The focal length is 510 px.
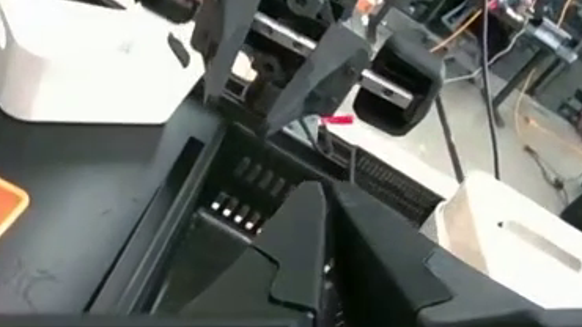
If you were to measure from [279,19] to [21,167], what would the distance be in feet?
0.865

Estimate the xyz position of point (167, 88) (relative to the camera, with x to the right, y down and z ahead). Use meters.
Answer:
(-0.125, -0.076, 0.517)

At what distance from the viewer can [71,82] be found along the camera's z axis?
0.447 metres

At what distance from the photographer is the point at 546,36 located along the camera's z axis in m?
3.835

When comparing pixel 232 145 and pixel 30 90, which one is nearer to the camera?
pixel 232 145

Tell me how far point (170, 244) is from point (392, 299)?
16.3cm

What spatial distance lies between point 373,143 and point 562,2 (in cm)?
410.9

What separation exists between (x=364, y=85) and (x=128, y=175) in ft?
0.882

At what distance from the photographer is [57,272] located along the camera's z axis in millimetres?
375

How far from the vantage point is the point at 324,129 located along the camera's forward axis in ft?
2.246

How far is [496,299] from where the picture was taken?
0.210 feet

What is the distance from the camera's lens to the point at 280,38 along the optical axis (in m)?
0.296

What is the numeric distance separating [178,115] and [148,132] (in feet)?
0.190

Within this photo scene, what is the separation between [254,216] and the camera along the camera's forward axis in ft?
0.897

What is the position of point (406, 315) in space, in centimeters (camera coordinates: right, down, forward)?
(1.5, 1.9, 6.7)

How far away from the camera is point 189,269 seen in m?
0.246

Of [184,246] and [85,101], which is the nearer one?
[184,246]

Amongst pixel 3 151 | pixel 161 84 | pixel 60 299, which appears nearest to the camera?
pixel 60 299

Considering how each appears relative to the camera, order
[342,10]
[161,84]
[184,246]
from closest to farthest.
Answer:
[184,246], [342,10], [161,84]

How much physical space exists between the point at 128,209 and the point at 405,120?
0.262 meters

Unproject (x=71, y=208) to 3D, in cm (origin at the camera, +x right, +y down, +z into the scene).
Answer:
(-17.9, 3.6, 42.1)

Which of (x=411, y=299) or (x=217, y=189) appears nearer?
(x=411, y=299)

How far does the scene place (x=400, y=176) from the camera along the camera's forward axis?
67.7 cm
